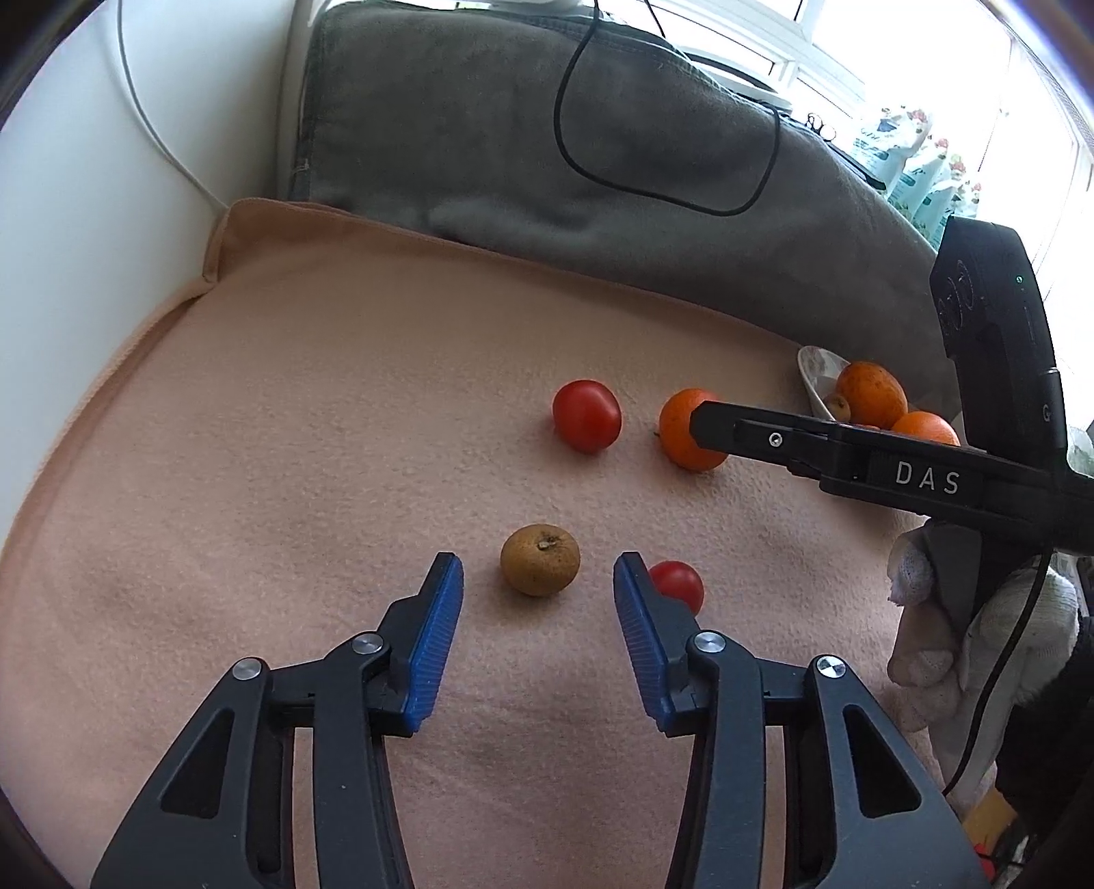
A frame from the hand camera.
Query: Judging by the image, how wide do you think the small brown fruit near (541, 556) is? Report lengths in cm. Format: JSON
Result: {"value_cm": 2.6}
Query: Checking: how far is the grey blanket near (427, 130) from my camera right now? Report lengths in cm. Format: JSON
Result: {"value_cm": 21.7}
Query: How far apart are the grey blanket near (427, 130) and the small brown fruit near (541, 556) in real space, point to point? Report lengths in cm. Format: JSON
Result: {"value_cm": 27.9}
